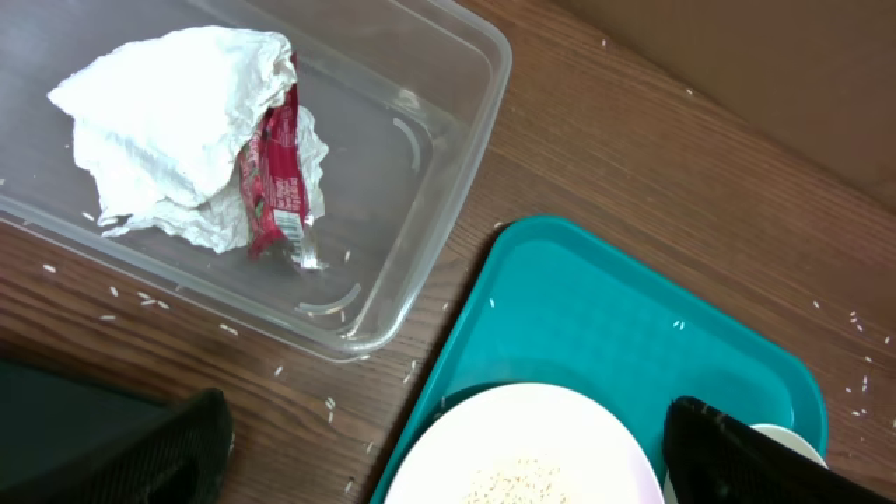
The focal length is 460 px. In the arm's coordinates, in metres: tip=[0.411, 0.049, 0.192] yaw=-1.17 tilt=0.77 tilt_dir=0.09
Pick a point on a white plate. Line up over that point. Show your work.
White plate: at (534, 422)
Where the gripper would land: (353, 390)
Offset right in the picture ≈ 0.113 m
Offset up in the picture ≈ -0.018 m
Picture right, in the arm's axes = (cos(yaw), sin(yaw)) = (cos(-1.17), sin(-1.17)) = (0.390, -0.921)
Picture up, in the arm's axes = (-sin(yaw), cos(yaw)) = (0.921, 0.390)
Move = offset right * picture right + offset up * picture up = 0.113 * (0.390, -0.921) + (-0.018) * (0.921, 0.390) = (0.027, -0.111) m
New position = tip + move = (0.411, 0.049) + (0.027, -0.111) = (0.438, -0.062) m
Length of the move = sqrt(0.027^2 + (-0.111)^2) = 0.114 m
Lined up to begin with (within 0.02 m)? 0.114 >= 0.02, so no
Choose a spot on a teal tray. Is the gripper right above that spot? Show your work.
Teal tray: at (580, 331)
Where the gripper would land: (353, 390)
Offset right in the picture ≈ 0.158 m
Offset up in the picture ≈ 0.042 m
Picture right, in the arm's axes = (cos(yaw), sin(yaw)) = (cos(-1.17), sin(-1.17)) = (0.390, -0.921)
Picture up, in the arm's axes = (-sin(yaw), cos(yaw)) = (0.921, 0.390)
Move = offset right * picture right + offset up * picture up = 0.158 * (0.390, -0.921) + 0.042 * (0.921, 0.390) = (0.100, -0.129) m
New position = tip + move = (0.411, 0.049) + (0.100, -0.129) = (0.511, -0.080) m
Length of the move = sqrt(0.100^2 + (-0.129)^2) = 0.163 m
Lined up (within 0.02 m)? 0.163 >= 0.02, so no
